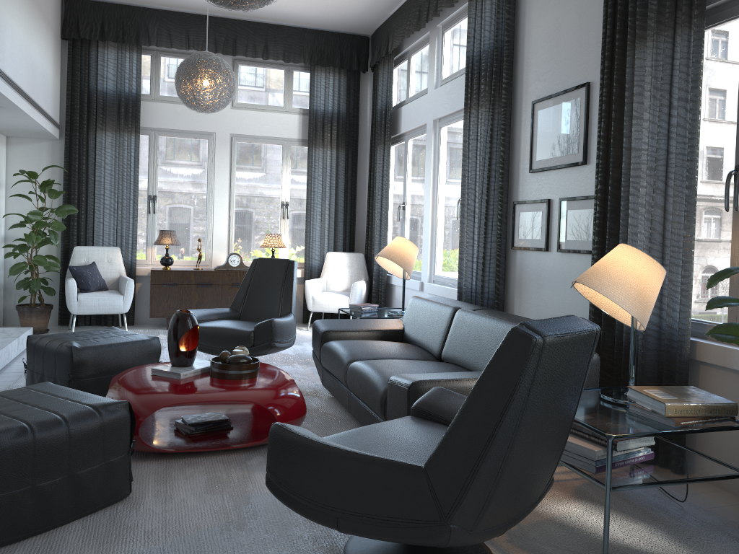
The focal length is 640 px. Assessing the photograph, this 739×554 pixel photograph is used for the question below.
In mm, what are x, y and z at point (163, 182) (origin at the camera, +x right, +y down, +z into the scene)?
(-2203, -741, 6839)

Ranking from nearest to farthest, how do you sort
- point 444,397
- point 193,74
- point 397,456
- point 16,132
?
point 397,456
point 444,397
point 193,74
point 16,132

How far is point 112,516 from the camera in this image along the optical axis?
225cm

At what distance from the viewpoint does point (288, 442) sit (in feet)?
6.09

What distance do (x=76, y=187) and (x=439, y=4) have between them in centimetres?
395

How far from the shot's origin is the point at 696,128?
2.75 m

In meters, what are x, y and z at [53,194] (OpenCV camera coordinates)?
(-2.90, -0.52, 5.87)

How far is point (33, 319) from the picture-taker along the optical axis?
592 centimetres

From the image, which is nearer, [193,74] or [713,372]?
[713,372]

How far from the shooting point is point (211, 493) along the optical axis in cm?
246

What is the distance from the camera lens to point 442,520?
63.7 inches

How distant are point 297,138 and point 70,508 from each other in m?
5.49

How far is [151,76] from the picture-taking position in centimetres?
674

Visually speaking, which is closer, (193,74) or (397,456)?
(397,456)

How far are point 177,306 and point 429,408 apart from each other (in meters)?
4.61

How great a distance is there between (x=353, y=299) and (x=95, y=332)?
3038mm

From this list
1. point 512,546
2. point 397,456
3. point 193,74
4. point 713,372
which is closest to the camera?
point 397,456

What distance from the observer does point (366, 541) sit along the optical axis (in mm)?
2054

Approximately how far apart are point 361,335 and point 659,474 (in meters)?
2.26

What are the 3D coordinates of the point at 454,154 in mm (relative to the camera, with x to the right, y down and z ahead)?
(727, -835, 5479)

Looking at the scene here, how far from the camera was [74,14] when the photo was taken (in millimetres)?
6368

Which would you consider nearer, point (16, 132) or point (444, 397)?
point (444, 397)

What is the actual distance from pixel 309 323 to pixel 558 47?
3839 mm
